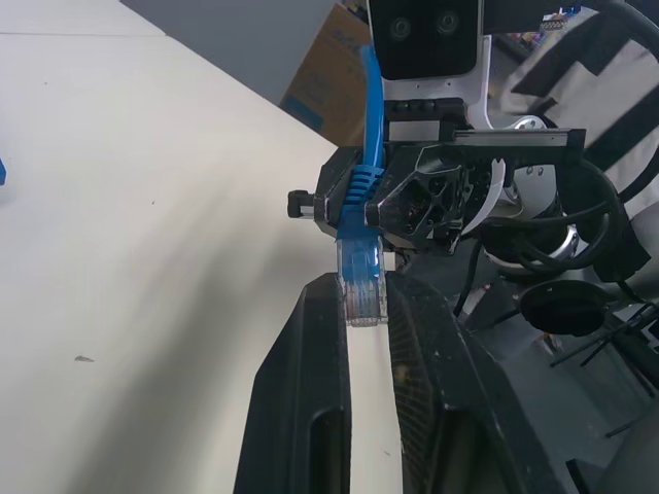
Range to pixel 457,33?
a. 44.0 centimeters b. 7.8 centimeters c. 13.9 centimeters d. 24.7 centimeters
c
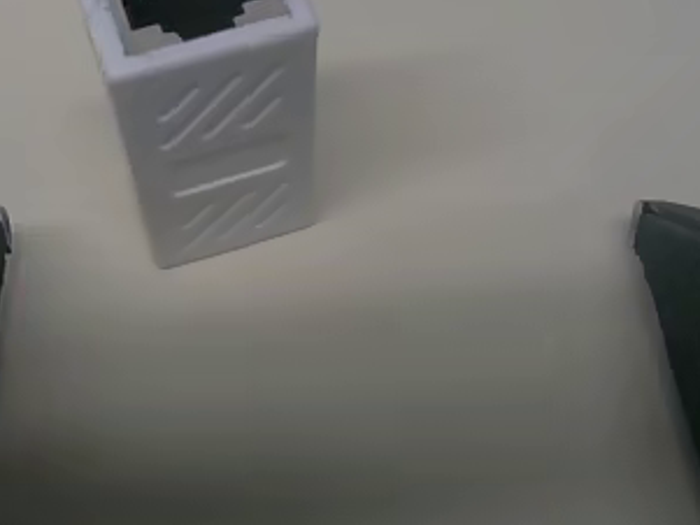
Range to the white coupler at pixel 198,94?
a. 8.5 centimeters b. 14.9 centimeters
a
